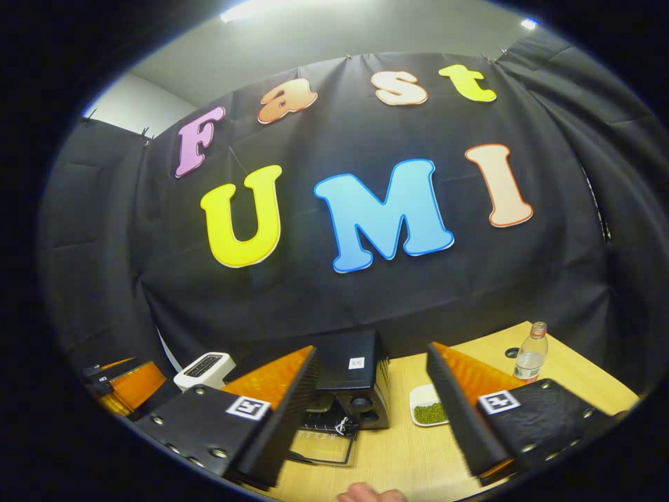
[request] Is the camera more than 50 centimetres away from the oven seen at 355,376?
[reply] No
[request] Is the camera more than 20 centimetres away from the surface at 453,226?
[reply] Yes
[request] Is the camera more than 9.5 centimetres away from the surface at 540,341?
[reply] Yes
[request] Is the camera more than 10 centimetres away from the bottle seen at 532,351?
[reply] Yes
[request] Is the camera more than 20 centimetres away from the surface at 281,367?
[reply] No
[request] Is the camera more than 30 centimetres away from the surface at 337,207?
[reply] Yes
